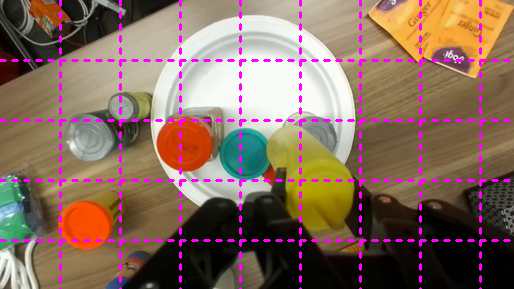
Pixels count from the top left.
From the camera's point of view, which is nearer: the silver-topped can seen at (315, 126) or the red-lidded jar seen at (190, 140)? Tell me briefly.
Going with the red-lidded jar.
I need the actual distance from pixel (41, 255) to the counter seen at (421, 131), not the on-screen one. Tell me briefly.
Approximately 48.1 centimeters.
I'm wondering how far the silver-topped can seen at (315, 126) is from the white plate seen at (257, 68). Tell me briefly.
Roughly 9.8 centimeters in a straight line.
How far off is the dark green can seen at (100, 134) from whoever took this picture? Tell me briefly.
Roughly 27.0 centimeters.
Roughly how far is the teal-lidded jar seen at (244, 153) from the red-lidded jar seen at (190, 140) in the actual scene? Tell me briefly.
About 7.3 centimeters apart.
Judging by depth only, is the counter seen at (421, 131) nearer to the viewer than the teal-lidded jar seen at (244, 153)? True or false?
False
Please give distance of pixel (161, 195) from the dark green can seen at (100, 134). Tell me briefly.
Roughly 11.1 centimeters in a straight line.
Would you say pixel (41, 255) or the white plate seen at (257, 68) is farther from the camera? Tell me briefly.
I'd go with pixel (41, 255).
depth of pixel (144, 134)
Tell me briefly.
The depth is 33.6 centimeters.
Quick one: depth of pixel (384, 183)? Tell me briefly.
35.0 centimeters.
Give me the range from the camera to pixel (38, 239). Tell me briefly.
Roughly 36.2 centimeters.
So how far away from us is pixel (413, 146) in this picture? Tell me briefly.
It's 34.1 centimeters away.
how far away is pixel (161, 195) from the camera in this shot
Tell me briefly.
Its depth is about 35.1 centimeters.
